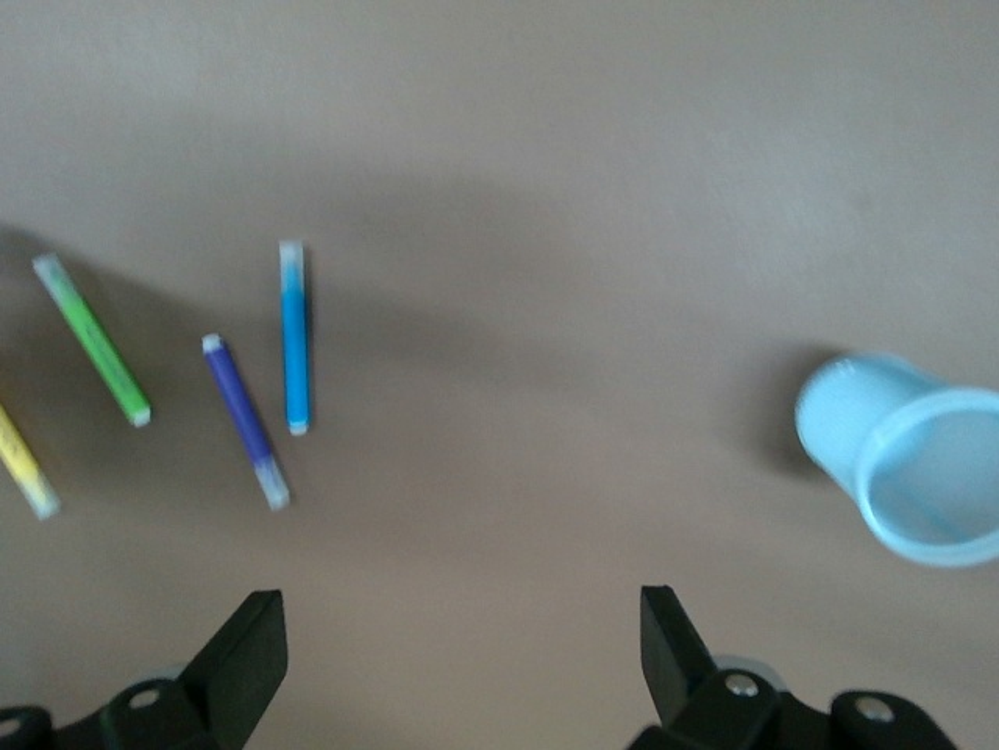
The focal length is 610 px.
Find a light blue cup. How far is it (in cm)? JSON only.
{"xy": [931, 461], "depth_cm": 36.1}
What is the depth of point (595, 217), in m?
0.37
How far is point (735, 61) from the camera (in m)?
0.34
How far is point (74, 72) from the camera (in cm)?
39.1
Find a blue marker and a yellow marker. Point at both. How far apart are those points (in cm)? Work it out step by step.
Blue marker: at (220, 360), depth ≈ 42.6 cm
Yellow marker: at (16, 453), depth ≈ 47.3 cm
Gap in the image plane ≈ 19.9 cm
Depth gap = 47.3 - 42.6 = 4.7 cm
Straight-line distance = √(gap in the image plane² + depth gap²) = √(19.9² + 4.7²) = 20.4 cm
